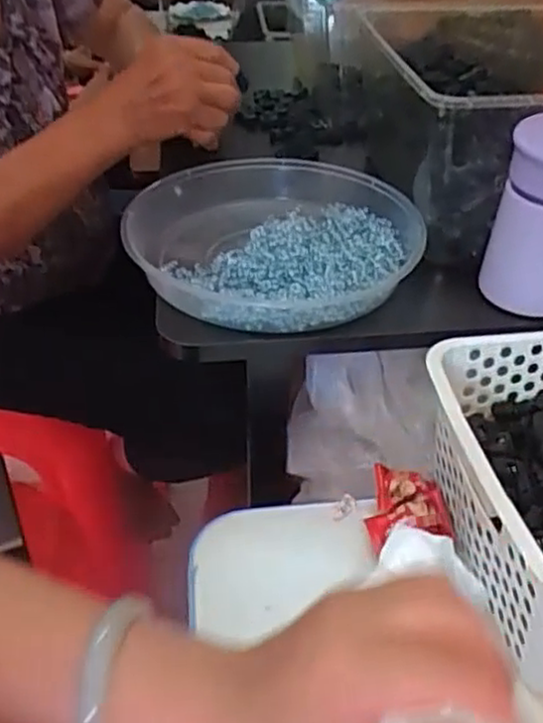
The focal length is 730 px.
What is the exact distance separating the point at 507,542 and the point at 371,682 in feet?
0.56

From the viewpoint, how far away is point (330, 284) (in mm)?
524

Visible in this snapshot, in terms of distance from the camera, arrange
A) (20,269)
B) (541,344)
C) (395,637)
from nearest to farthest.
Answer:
1. (395,637)
2. (541,344)
3. (20,269)

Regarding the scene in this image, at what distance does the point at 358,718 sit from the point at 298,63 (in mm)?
1051

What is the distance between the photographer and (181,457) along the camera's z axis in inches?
34.31

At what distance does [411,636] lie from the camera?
27.0 centimetres

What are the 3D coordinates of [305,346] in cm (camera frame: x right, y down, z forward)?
(2.5, -1.1, 53.0)

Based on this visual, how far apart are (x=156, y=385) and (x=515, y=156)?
481mm

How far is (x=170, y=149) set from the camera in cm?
84.1

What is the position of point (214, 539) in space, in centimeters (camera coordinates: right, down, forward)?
(-4.0, 12.5, 52.1)

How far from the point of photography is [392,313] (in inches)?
21.88

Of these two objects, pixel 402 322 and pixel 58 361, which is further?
pixel 58 361

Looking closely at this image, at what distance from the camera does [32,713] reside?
1.051 ft

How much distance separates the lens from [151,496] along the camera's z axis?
1.11 m

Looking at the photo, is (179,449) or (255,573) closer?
(255,573)

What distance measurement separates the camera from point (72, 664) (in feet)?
1.06

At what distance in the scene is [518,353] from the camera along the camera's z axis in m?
0.51

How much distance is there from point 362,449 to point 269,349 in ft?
0.39

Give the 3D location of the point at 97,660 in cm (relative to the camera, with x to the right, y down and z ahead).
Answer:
(-7.5, 12.8, 32.0)

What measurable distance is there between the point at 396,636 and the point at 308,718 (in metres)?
0.04

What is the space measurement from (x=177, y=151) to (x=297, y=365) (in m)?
0.34

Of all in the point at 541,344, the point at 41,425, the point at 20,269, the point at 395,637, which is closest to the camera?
the point at 395,637

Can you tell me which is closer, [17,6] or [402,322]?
[402,322]
